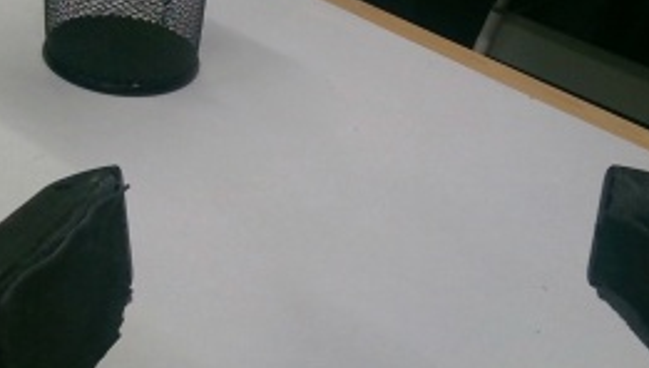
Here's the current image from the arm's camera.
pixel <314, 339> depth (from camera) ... 192 millimetres.
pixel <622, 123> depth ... 465 millimetres.
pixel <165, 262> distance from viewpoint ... 200 millimetres.
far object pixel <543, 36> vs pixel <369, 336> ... Pixel <543, 36>.
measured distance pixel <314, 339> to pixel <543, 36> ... 1703 millimetres.
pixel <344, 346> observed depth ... 193 millimetres.
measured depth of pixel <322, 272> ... 217 millimetres.
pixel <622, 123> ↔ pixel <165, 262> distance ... 420 millimetres.
